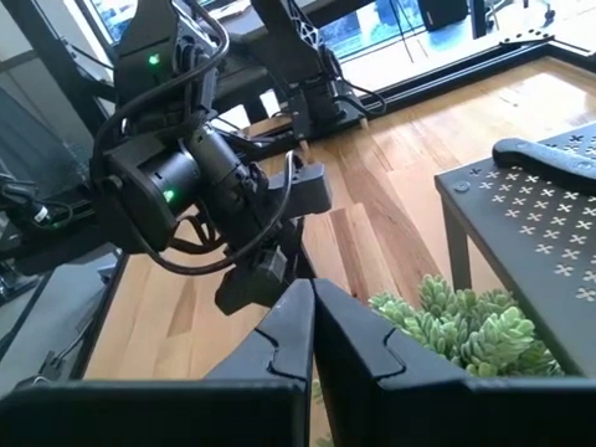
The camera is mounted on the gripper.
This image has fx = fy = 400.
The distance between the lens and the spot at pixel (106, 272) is 2.204 m.
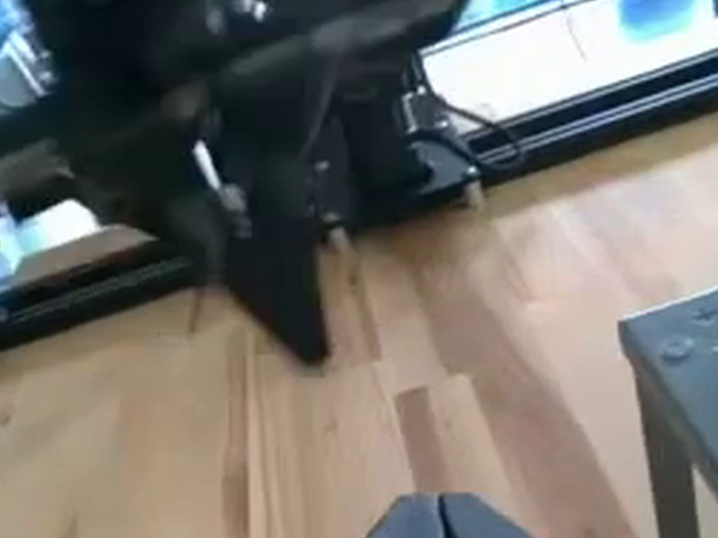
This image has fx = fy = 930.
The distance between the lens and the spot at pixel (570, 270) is 0.585 m.
